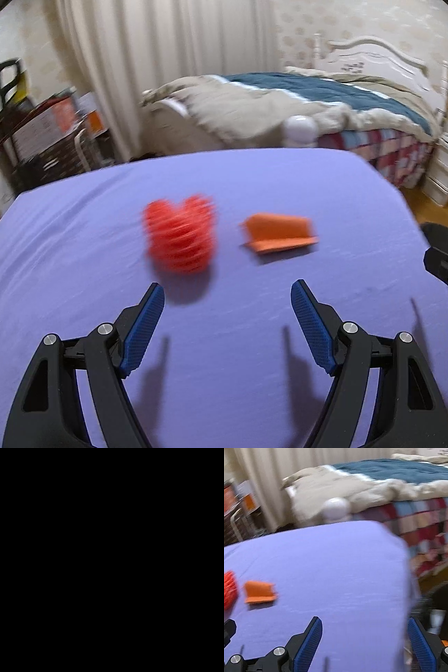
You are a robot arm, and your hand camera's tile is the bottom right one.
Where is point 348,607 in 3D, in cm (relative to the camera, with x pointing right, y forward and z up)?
(1.3, 16.6, -5.0)

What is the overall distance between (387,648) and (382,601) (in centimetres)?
5.4

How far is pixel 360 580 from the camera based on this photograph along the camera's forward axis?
19.3 centimetres

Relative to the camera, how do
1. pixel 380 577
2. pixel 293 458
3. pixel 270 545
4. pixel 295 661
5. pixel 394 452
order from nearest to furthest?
pixel 295 661 → pixel 380 577 → pixel 270 545 → pixel 293 458 → pixel 394 452

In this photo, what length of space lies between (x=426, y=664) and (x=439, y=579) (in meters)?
1.077

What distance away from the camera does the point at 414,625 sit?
88mm

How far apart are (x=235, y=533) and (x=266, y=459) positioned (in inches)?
42.37

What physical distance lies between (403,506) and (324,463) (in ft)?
5.492

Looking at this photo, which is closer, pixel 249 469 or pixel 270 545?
pixel 270 545

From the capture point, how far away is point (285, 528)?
2032 millimetres

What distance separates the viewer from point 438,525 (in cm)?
54.4

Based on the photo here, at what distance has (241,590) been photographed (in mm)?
239

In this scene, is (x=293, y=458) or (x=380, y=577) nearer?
(x=380, y=577)

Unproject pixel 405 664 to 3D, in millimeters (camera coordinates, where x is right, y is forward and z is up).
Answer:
(63, 118, -99)

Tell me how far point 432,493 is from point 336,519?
38.3 centimetres

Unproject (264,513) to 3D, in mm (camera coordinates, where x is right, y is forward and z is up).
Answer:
(-889, 1766, 574)

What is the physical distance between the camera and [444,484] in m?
0.472

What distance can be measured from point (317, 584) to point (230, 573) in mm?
156

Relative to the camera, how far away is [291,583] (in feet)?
0.722

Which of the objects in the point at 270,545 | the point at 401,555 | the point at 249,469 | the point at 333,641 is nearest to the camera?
the point at 333,641

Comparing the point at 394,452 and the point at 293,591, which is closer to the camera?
the point at 293,591

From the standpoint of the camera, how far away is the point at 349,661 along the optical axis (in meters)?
0.119

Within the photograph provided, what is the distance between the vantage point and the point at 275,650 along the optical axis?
73mm
